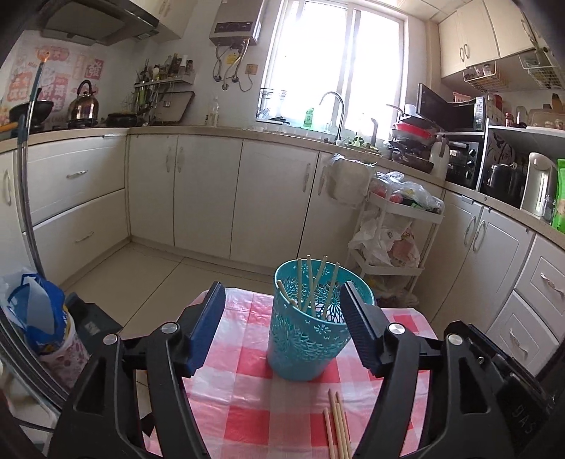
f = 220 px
Which is closer: the spot at (281, 160), the spot at (357, 278)?

The spot at (357, 278).

How far back from the lens is the spot at (248, 246)?

119.6 centimeters.

Between the spot at (128, 101) and the spot at (171, 181), how far is it?

102.0 centimeters.

Which is more close to camera, the spot at (138, 160) or the spot at (128, 101)?

The spot at (138, 160).

